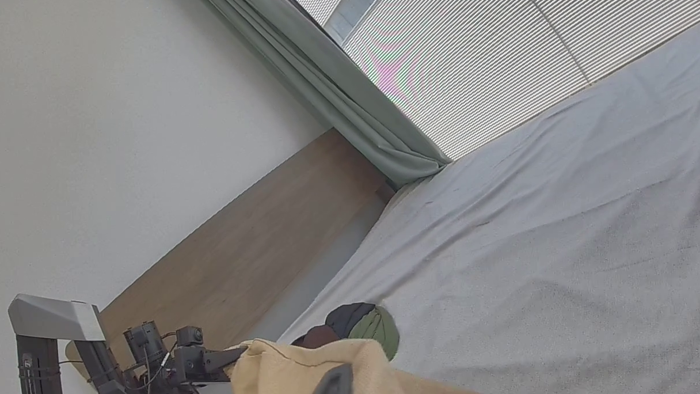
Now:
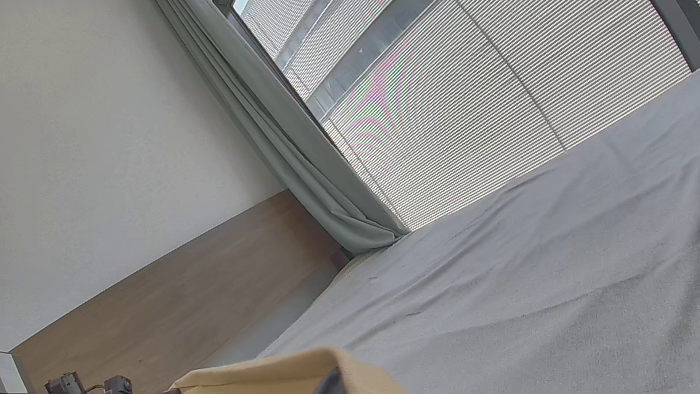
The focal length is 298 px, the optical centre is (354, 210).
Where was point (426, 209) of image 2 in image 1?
[462, 138]
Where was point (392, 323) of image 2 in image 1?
[465, 233]
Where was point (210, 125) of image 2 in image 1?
[247, 75]
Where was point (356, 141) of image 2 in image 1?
[395, 78]
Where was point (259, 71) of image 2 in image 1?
[293, 17]
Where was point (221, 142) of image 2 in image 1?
[261, 90]
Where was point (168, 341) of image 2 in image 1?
[246, 280]
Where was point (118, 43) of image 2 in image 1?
[140, 7]
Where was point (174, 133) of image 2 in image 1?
[215, 87]
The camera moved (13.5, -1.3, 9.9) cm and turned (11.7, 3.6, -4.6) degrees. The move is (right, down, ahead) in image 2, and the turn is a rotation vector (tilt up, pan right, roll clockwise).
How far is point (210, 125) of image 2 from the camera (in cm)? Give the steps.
In image 1: (247, 75)
Lens distortion: too large to triangulate
Estimated depth ≈ 138.8 cm
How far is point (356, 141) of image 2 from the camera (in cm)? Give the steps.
In image 1: (395, 78)
Lens distortion: too large to triangulate
Estimated depth ≈ 129.4 cm
